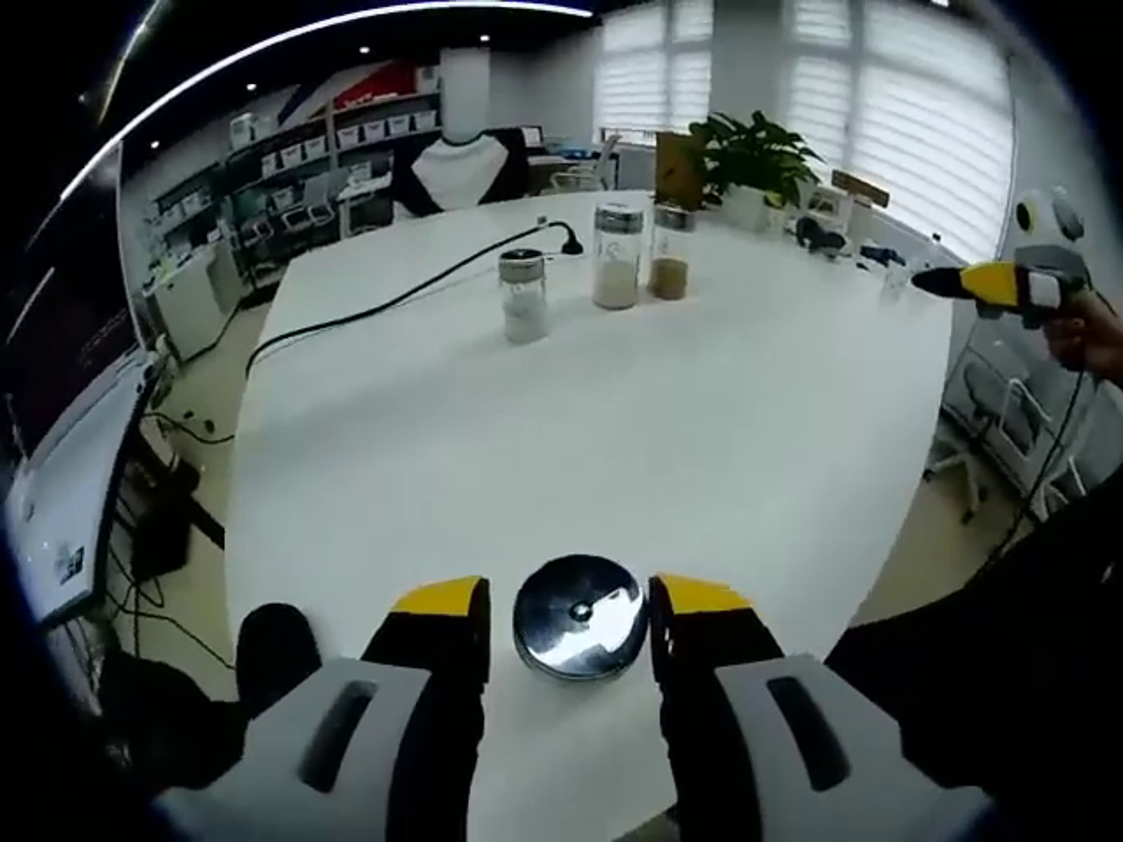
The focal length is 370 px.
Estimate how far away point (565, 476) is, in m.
0.252
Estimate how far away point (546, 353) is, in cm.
36.2
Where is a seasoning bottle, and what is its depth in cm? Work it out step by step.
Pixel: (523, 293)
Edges: (503, 297), (545, 296)
Apparent span = sqrt((545 - 503)^2 + (297 - 296)^2) = 42 px
Actual span: about 4.2 cm
Distance = focal length * actual span / apparent span = 370 * 4.2 / 42 = 37.0 cm
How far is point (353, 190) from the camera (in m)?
2.217
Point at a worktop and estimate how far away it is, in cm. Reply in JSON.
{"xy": [702, 439], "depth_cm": 28.1}
